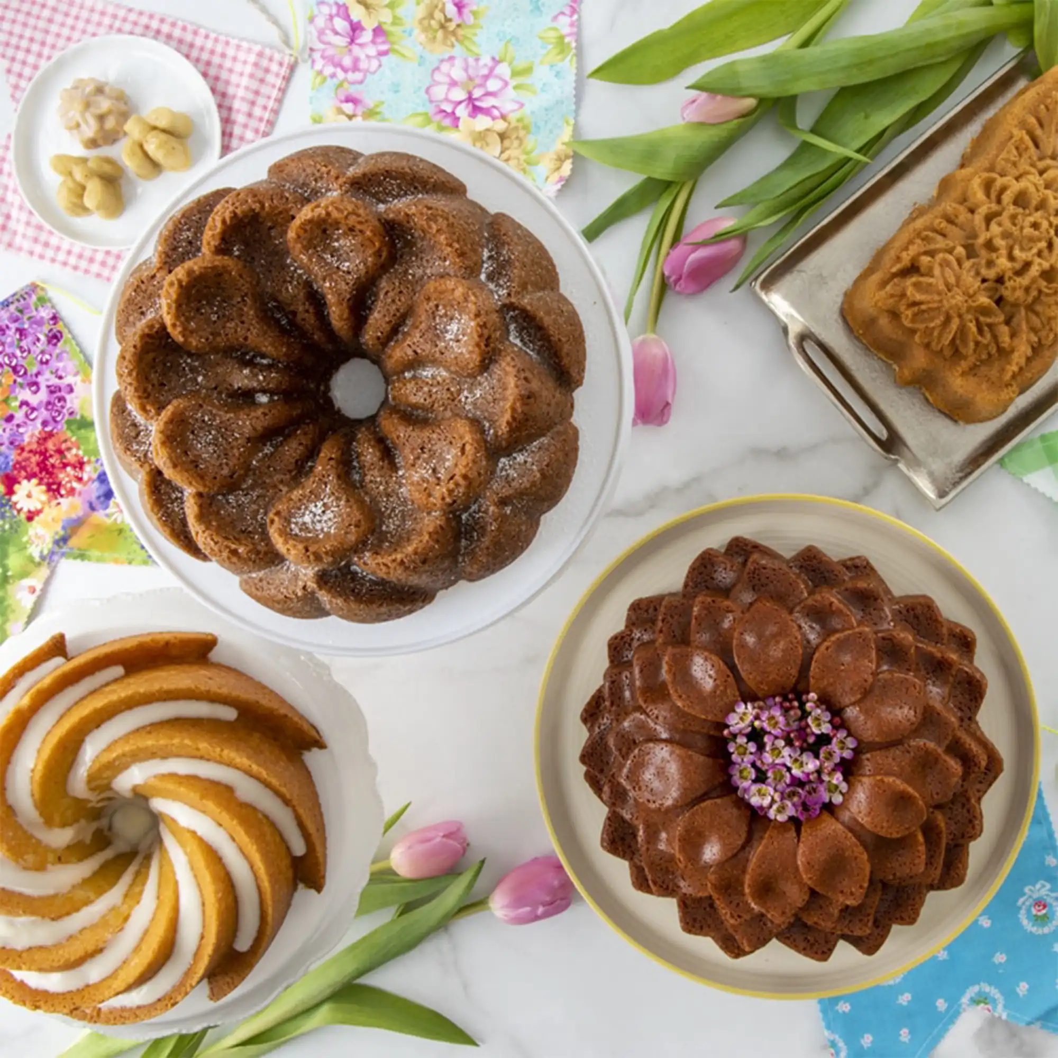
The camera is separated from the white plate seen at (588, 409) by 0.867 meters.
The tulip stem seen at (664, 249) and the spot at pixel (672, 799) differ in depth, and the closer of them is the spot at pixel (672, 799).
The z-distance from the camera to the plate with yellow rim seen at (785, 537) is 0.934 meters.
Measured point to point, the tulip stem seen at (664, 249) and the white plate seen at (588, 409) are 0.175 meters apart.
Measured from the camera, the green tulip leaf seen at (863, 54) is 0.950 meters away.
The depth of the spot at pixel (990, 477) is 1.000 meters.
Relative to the camera, the spot at pixel (77, 787) sits at a depth of 0.819 meters.
The z-distance from the camera to the spot at pixel (113, 571) is 1.041 meters.
